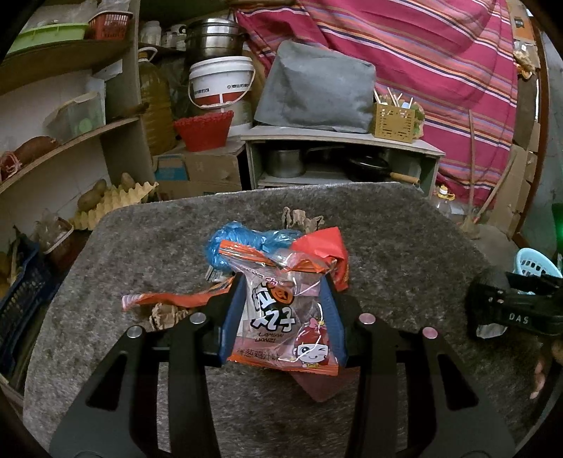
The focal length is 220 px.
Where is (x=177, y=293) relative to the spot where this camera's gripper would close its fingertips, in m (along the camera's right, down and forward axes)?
(-0.124, 0.047, 0.099)

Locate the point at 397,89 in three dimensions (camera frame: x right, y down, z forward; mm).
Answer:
(584, -682, 825)

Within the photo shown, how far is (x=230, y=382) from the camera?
0.148 m

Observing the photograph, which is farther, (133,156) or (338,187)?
(133,156)

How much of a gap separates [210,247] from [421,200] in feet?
1.340

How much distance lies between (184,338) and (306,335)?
0.232ft

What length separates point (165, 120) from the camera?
0.747 meters

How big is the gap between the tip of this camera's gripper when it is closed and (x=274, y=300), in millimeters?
20

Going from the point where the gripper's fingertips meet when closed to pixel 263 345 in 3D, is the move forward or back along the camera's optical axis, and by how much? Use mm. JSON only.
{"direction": "back", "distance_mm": 26}

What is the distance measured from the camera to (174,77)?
0.772 m

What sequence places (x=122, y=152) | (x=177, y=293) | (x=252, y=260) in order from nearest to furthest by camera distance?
1. (x=252, y=260)
2. (x=177, y=293)
3. (x=122, y=152)

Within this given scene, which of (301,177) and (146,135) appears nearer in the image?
(146,135)

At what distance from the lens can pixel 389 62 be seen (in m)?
0.751

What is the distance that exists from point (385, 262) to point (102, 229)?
51.4 centimetres

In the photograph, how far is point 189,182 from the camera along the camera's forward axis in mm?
696

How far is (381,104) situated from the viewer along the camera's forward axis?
62.3cm

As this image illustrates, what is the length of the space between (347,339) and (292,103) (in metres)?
0.874

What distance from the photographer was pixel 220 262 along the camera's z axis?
0.199 meters

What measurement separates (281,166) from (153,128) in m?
0.550

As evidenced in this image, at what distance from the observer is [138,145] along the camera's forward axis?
2.004 ft

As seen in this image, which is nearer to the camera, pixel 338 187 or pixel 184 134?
pixel 338 187

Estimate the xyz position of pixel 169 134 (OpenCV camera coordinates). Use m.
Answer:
(-0.481, -0.386, 0.788)

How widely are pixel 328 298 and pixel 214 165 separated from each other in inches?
25.47

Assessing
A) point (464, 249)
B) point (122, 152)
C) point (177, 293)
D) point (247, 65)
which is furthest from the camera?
point (247, 65)

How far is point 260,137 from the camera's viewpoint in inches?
28.26

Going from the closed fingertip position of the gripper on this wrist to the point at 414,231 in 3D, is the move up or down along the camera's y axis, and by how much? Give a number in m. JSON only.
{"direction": "up", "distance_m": 0.023}

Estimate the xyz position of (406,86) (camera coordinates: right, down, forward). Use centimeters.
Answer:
(63.4, -70.5, 80.4)
